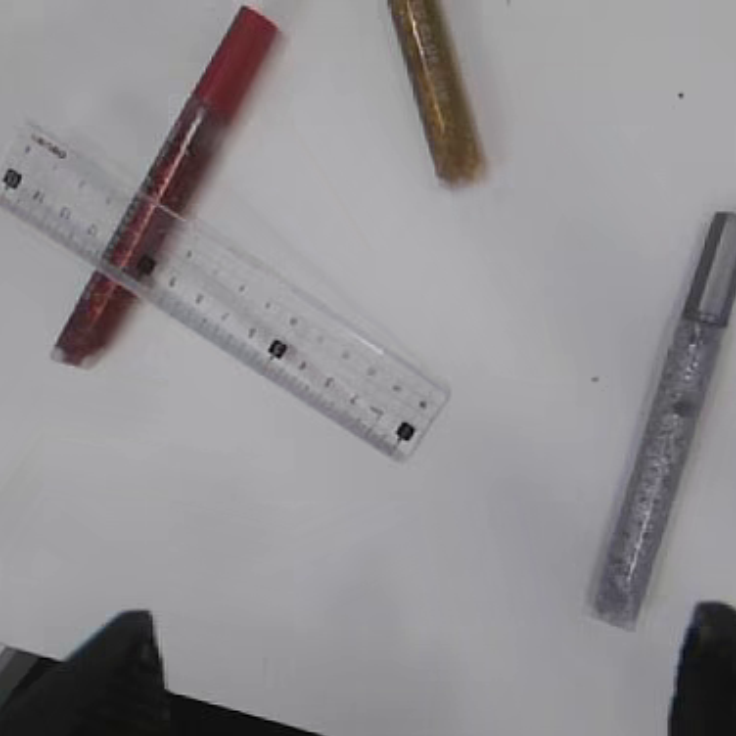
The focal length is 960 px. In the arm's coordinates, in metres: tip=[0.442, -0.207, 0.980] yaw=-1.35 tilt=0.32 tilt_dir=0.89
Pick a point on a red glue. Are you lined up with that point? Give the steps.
Red glue: at (167, 186)
Where the gripper would land: (522, 407)
Gap right in the image ~ -0.114 m
Gap up in the image ~ 0.070 m
Image right, in the arm's axes = (cos(yaw), sin(yaw)) = (cos(-1.35), sin(-1.35)) = (0.219, -0.976)
Image up, in the arm's axes = (-sin(yaw), cos(yaw)) = (0.976, 0.219)
Move = gap right * image right + gap up * image up = -0.114 * (0.219, -0.976) + 0.070 * (0.976, 0.219) = (0.043, 0.127) m
New position = tip + move = (0.442, -0.207) + (0.043, 0.127) = (0.485, -0.080) m
Distance to move = sqrt(0.043**2 + 0.127**2) = 0.134 m
Lined up (within 0.02 m)? 0.134 >= 0.02, so no
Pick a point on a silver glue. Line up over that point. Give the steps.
Silver glue: at (674, 419)
Where the gripper would land: (522, 407)
Gap right in the image ~ 0.047 m
Gap up in the image ~ 0.000 m
Image right, in the arm's axes = (cos(yaw), sin(yaw)) = (cos(-1.35), sin(-1.35)) = (0.219, -0.976)
Image up, in the arm's axes = (-sin(yaw), cos(yaw)) = (0.976, 0.219)
Move = gap right * image right + gap up * image up = 0.047 * (0.219, -0.976) + 0.000 * (0.976, 0.219) = (0.010, -0.046) m
New position = tip + move = (0.442, -0.207) + (0.010, -0.046) = (0.452, -0.253) m
Distance to move = sqrt(0.010**2 + (-0.046)**2) = 0.047 m
Lined up already (within 0.02 m)? 0.047 >= 0.02, so no
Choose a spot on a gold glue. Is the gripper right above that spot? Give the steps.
Gold glue: at (437, 89)
Where the gripper would land: (522, 407)
Gap right in the image ~ -0.026 m
Gap up in the image ~ 0.097 m
Image right, in the arm's axes = (cos(yaw), sin(yaw)) = (cos(-1.35), sin(-1.35)) = (0.219, -0.976)
Image up, in the arm's axes = (-sin(yaw), cos(yaw)) = (0.976, 0.219)
Move = gap right * image right + gap up * image up = -0.026 * (0.219, -0.976) + 0.097 * (0.976, 0.219) = (0.089, 0.047) m
New position = tip + move = (0.442, -0.207) + (0.089, 0.047) = (0.531, -0.160) m
Distance to move = sqrt(0.089**2 + 0.047**2) = 0.101 m
Lined up (within 0.02 m)? 0.101 >= 0.02, so no
